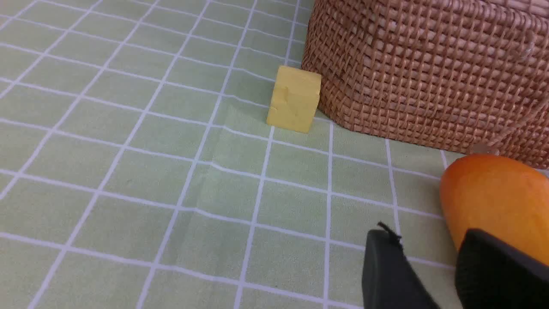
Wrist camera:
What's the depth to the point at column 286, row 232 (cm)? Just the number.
24.4

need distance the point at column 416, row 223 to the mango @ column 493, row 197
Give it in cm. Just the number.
5.7

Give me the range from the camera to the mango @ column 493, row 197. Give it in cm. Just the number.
22.4

